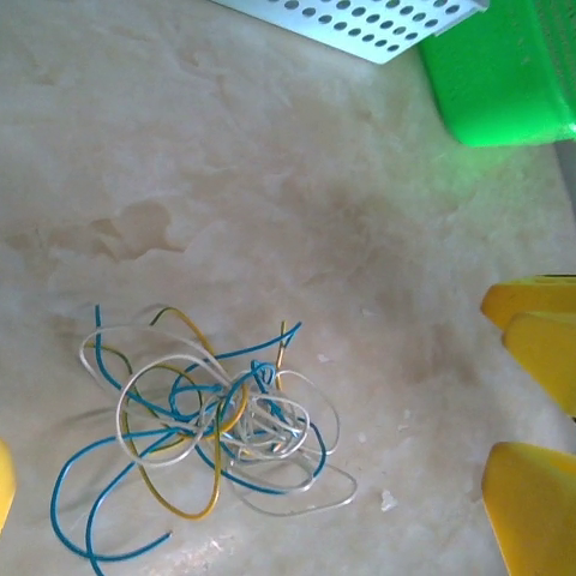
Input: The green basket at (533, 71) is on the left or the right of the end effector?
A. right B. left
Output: A.
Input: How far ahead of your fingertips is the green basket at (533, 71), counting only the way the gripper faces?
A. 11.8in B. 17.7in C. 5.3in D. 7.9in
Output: A.
